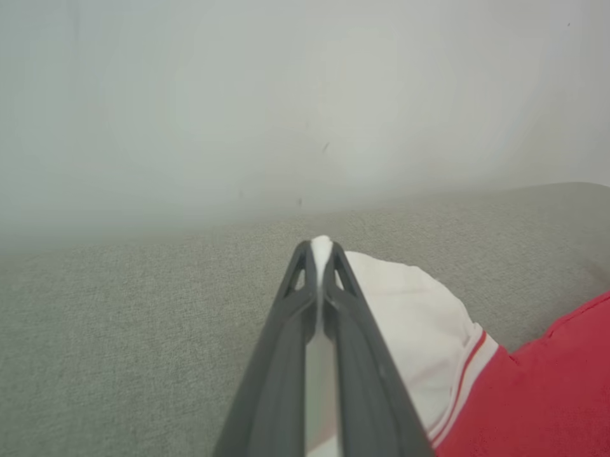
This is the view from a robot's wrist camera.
Q1. Give the 3D distance separating point (53, 411) and point (202, 82). (Unit: mm)
A1. 298

Q2. Estimate the distance from the camera to point (252, 317). (Unit: mm)
A2. 204

Q3. Who is nearer to the camera, point (233, 83) or point (116, 423)?
A3. point (116, 423)

